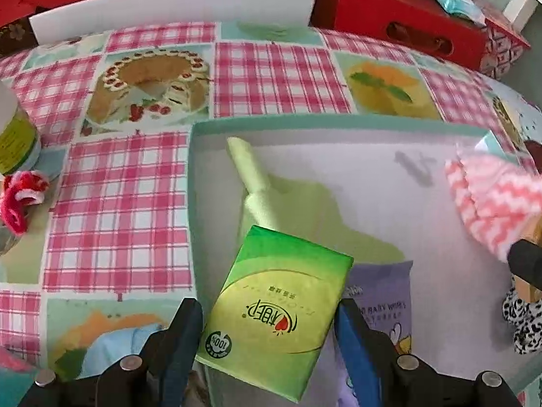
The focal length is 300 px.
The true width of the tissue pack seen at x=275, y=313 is 0.05 m.
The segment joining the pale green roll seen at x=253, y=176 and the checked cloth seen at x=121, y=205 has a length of 0.09 m.
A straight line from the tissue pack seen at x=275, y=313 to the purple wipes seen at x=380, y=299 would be 0.07 m long.
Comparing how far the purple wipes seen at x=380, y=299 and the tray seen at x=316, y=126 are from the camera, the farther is the tray.
